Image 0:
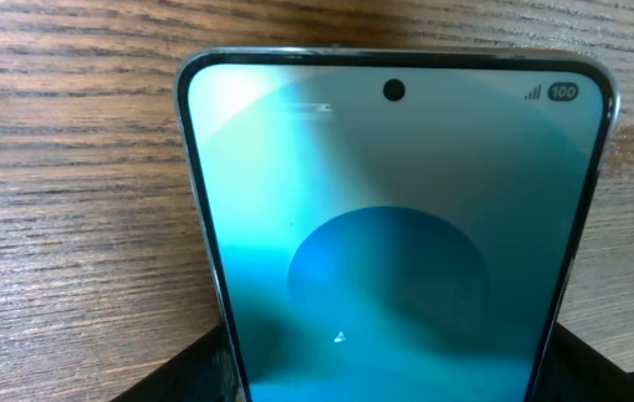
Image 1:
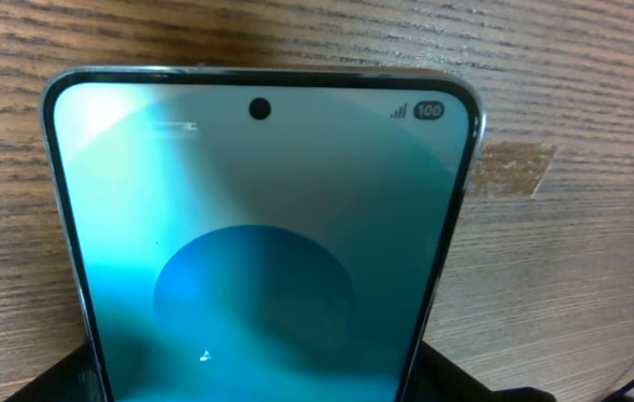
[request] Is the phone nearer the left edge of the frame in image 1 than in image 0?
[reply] yes
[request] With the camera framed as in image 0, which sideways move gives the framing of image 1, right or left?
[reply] right
